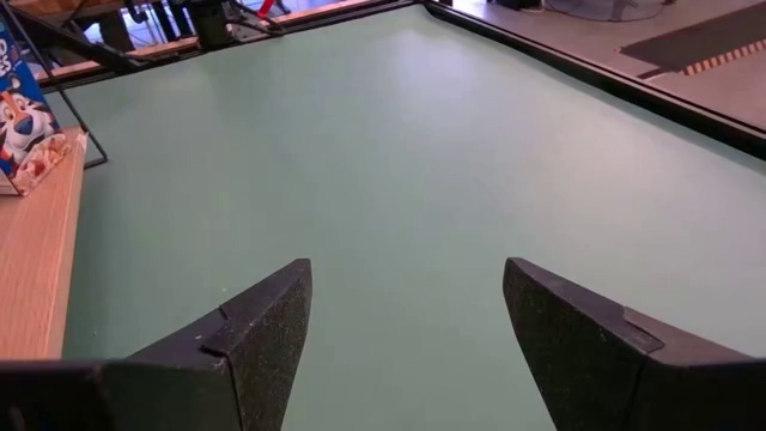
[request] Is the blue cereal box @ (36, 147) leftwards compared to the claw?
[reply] Yep
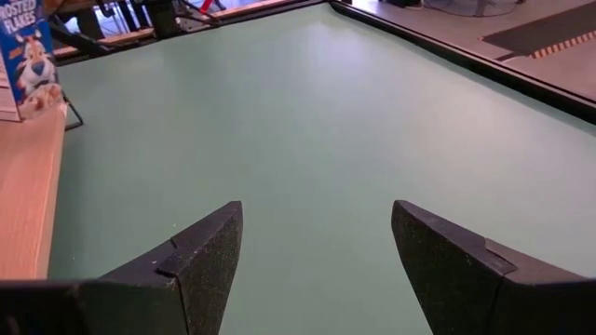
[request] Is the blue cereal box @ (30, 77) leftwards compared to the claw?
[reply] Yep
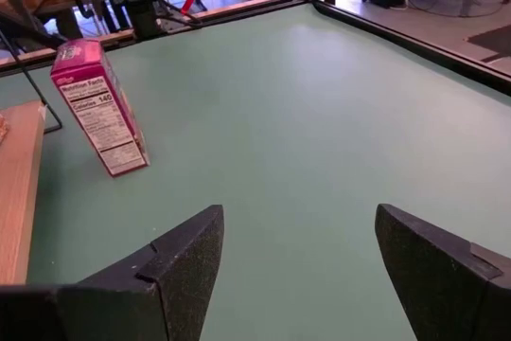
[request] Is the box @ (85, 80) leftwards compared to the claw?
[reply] Yep
